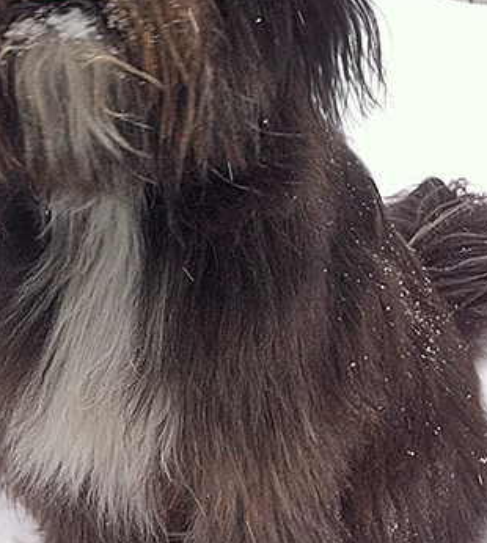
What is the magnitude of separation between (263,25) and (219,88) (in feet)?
0.37

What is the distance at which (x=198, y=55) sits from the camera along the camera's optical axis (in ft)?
3.57

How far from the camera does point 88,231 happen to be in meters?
1.26

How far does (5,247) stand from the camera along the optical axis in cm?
130

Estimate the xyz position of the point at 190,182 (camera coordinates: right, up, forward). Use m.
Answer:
(-0.06, 0.11, 1.19)

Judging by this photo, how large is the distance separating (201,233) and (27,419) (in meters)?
0.37

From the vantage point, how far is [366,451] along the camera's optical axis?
1494mm

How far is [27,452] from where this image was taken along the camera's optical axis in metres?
1.36

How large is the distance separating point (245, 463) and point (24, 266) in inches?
15.6

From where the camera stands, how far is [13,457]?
139cm

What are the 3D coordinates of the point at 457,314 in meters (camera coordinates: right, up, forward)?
(0.44, -0.09, 2.05)

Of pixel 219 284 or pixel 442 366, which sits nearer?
pixel 219 284

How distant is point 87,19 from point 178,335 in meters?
0.42

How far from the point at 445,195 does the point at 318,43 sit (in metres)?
0.95

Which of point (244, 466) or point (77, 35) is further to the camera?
point (244, 466)

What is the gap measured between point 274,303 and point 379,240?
1.07ft

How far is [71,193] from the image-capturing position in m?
1.19

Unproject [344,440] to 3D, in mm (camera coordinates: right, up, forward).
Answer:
(143, -239, 1409)

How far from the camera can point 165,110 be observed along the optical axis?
1.11 metres

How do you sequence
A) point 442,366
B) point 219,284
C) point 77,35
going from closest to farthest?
point 77,35 < point 219,284 < point 442,366

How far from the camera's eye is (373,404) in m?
1.46

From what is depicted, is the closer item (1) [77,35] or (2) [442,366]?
(1) [77,35]

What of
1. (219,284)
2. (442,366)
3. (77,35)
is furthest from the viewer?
(442,366)
